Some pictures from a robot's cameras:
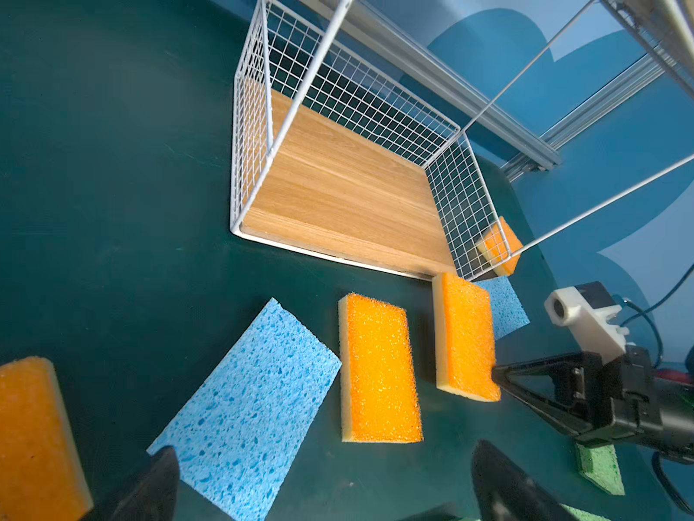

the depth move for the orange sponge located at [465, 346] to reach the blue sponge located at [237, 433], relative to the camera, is closer
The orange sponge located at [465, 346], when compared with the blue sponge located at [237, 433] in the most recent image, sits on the right.
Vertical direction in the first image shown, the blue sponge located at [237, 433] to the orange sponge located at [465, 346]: up.
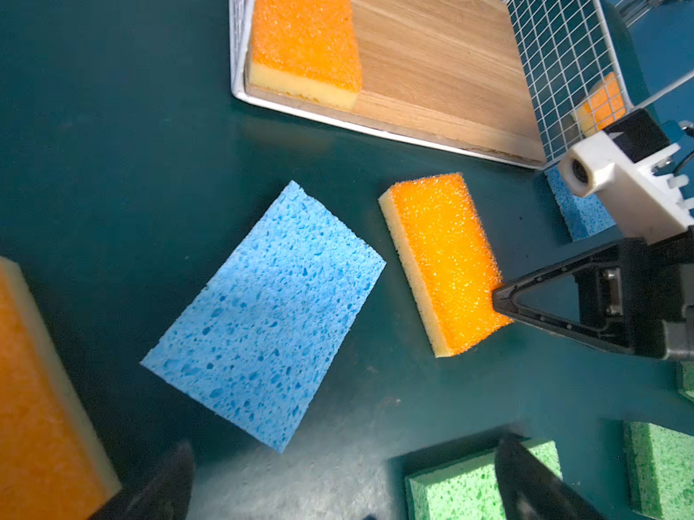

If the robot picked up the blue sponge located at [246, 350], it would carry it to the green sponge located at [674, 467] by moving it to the right in the frame.
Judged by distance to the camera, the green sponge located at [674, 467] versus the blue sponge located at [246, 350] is farther.
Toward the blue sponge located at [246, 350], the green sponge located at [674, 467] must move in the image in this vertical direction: up.
